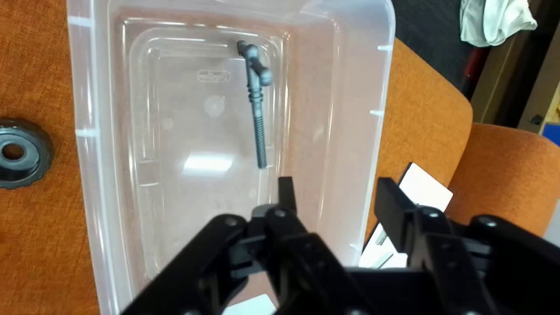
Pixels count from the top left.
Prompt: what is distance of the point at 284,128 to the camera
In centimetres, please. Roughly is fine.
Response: 44

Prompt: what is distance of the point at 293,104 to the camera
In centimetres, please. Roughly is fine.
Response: 43

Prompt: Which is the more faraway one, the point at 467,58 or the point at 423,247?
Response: point at 467,58

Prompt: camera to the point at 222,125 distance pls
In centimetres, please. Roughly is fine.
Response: 40

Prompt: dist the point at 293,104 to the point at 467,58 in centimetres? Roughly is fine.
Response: 167

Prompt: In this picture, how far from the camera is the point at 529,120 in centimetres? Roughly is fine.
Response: 147

